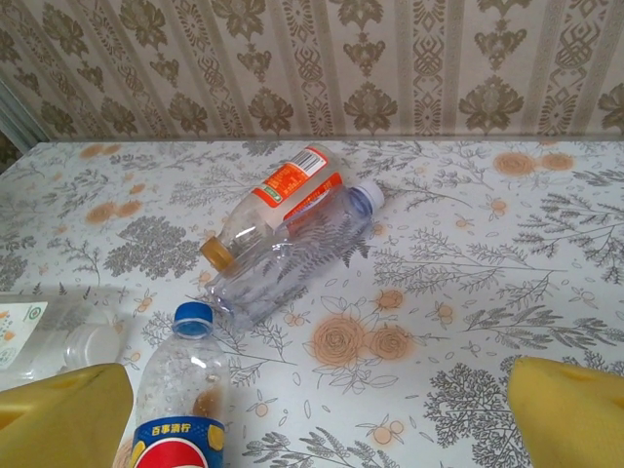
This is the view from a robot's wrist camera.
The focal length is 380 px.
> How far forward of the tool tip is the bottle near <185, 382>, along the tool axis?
12.8 centimetres from the fingertips.
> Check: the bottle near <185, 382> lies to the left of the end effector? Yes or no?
Yes.
